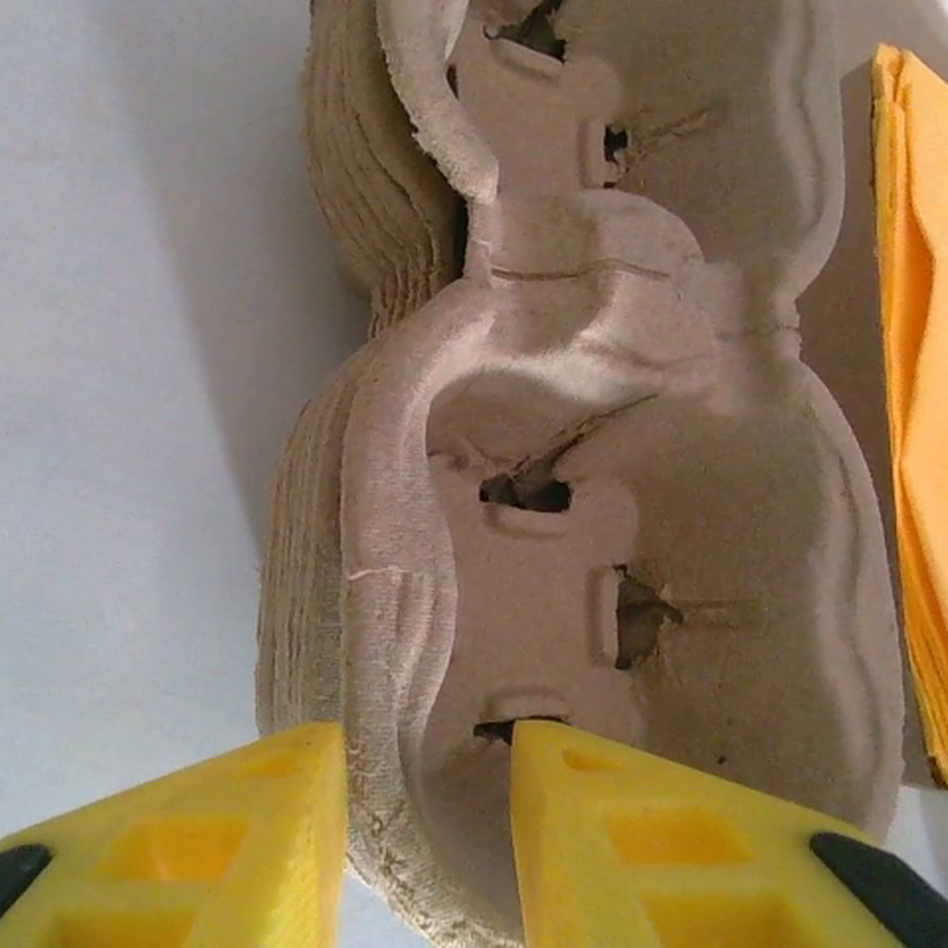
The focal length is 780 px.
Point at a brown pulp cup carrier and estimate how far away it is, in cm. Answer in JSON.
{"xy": [578, 501], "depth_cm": 16.5}
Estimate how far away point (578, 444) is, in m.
0.15
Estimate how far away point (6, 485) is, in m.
0.16
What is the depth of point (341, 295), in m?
0.20
